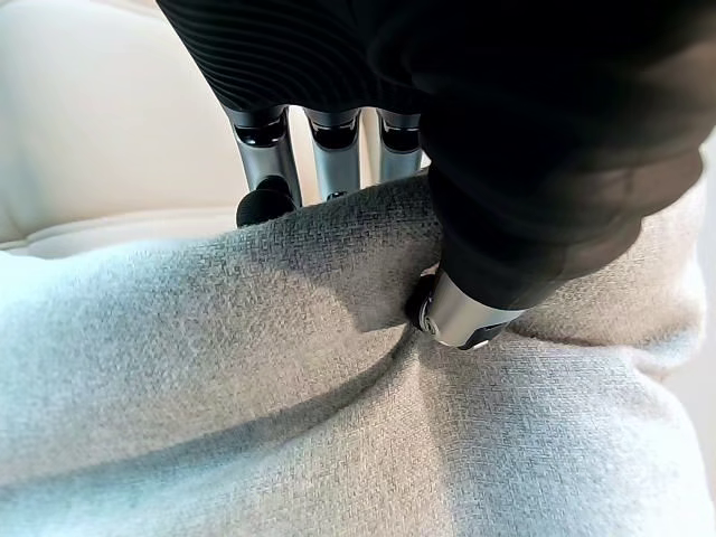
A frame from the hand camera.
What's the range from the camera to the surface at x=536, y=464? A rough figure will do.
96 millimeters.
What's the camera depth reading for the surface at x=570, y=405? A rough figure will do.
98 millimeters.
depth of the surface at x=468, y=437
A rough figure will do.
103 millimeters.
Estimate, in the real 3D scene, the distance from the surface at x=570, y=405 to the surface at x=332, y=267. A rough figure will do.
77 millimeters.
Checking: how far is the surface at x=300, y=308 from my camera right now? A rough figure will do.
86 millimeters.
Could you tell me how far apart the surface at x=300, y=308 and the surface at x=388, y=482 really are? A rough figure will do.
56 millimeters.
